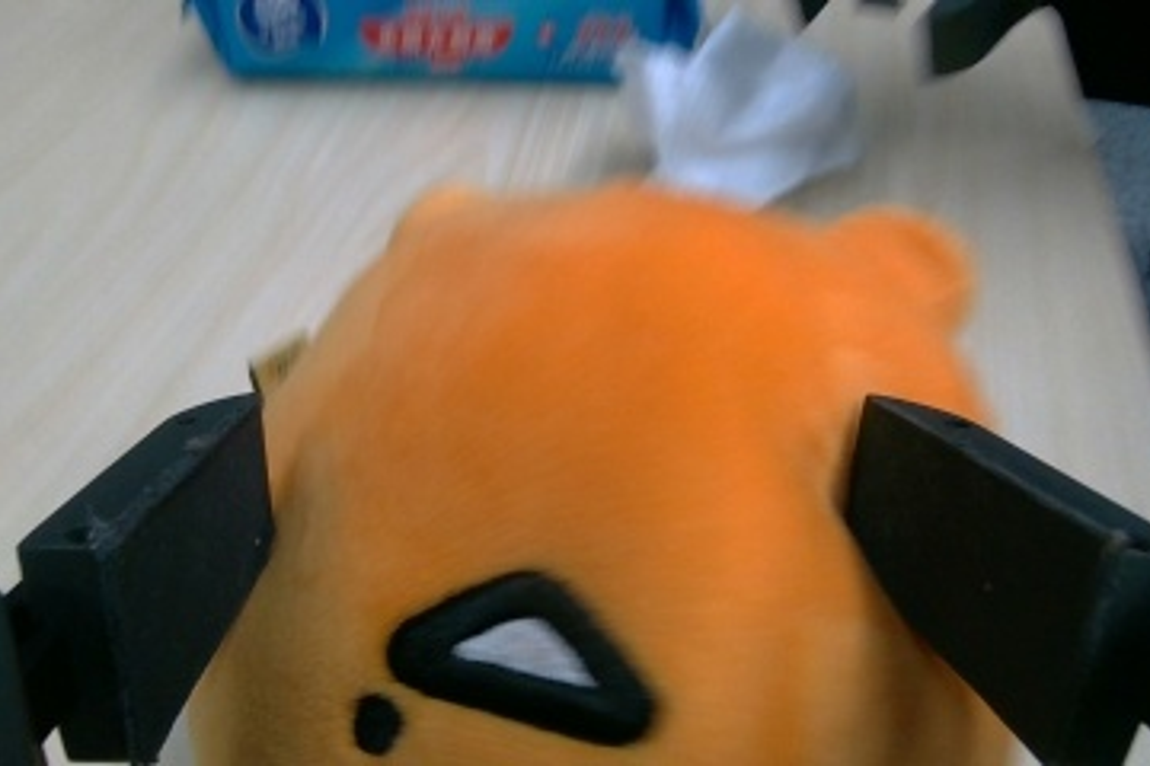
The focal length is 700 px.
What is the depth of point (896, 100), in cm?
29.8
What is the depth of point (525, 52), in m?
0.284
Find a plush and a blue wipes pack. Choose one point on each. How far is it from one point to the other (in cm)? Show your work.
Plush: pixel (567, 585), depth ~ 8.8 cm
Blue wipes pack: pixel (423, 39), depth ~ 27.8 cm
Difference in the image plane ~ 16.9 cm
Depth difference = 27.8 - 8.8 = 19.0 cm
Distance = sqrt(difference in the image plane**2 + depth difference**2) = sqrt(16.9**2 + 19.0**2) = 25.4 cm
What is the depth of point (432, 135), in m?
0.280
